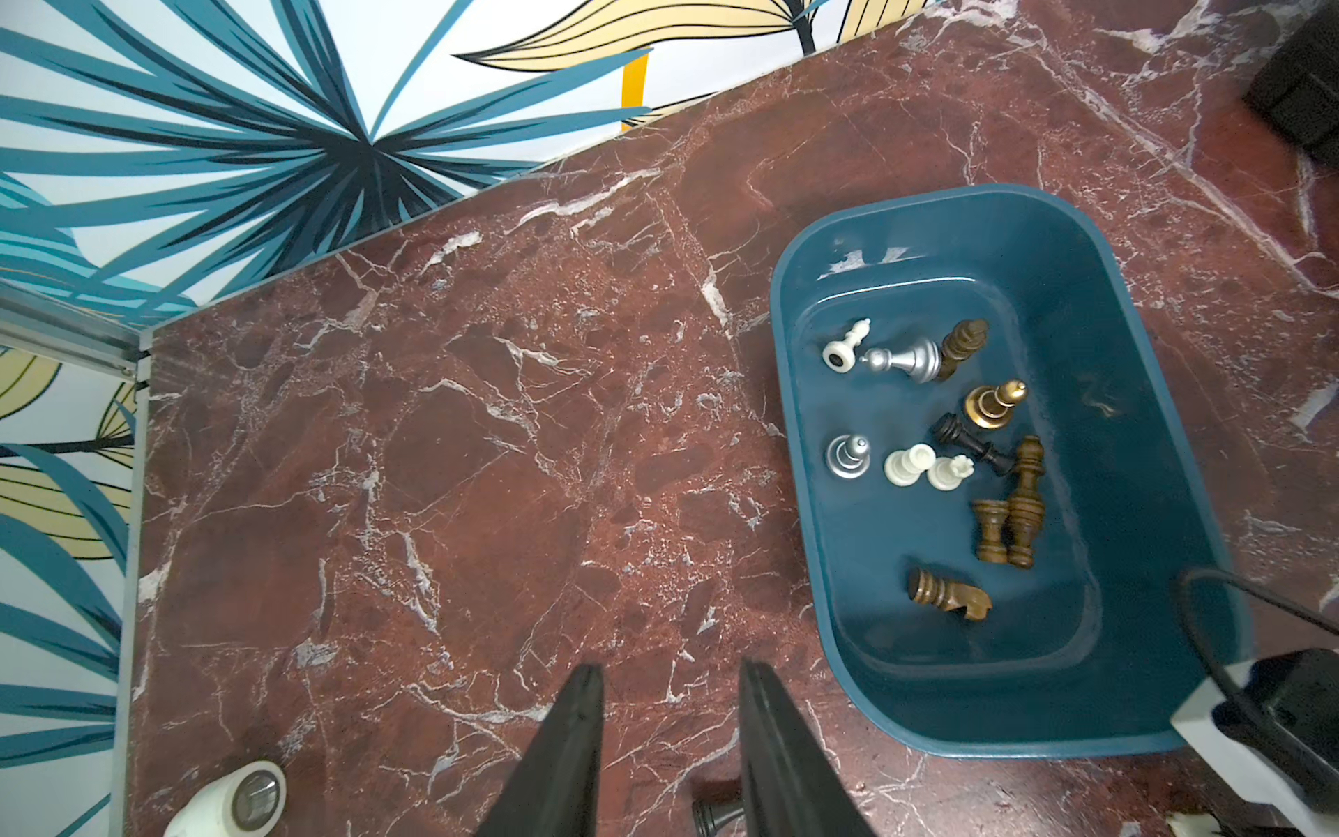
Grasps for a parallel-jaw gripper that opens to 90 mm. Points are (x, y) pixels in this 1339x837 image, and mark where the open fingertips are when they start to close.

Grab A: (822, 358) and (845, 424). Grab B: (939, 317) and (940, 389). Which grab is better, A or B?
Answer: B

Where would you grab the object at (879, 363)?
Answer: [[858, 359], [983, 356]]

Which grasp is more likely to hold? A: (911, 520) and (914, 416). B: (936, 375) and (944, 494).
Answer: A

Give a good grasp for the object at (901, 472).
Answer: [[902, 410], [925, 524]]

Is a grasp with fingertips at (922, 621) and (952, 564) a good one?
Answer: Yes

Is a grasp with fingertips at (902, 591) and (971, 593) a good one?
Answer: No

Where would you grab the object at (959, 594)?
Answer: [[938, 633], [953, 557]]

